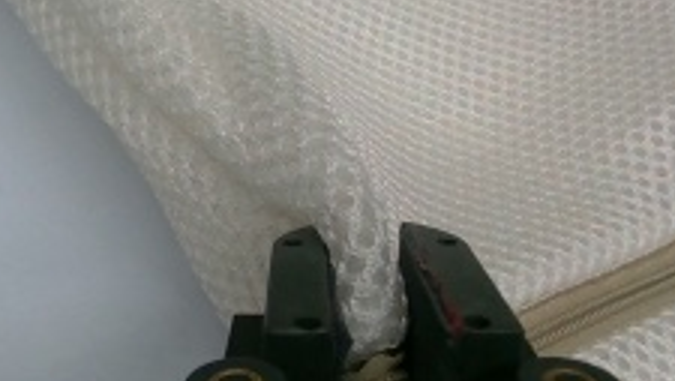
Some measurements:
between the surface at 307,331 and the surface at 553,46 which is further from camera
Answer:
surface at 553,46
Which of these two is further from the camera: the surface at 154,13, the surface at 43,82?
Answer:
surface at 43,82
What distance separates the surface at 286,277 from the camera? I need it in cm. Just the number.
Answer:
8.8
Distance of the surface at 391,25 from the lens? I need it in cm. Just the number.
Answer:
17.7
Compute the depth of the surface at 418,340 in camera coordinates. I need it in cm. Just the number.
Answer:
9.0
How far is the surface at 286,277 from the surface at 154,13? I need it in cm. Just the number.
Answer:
7.5
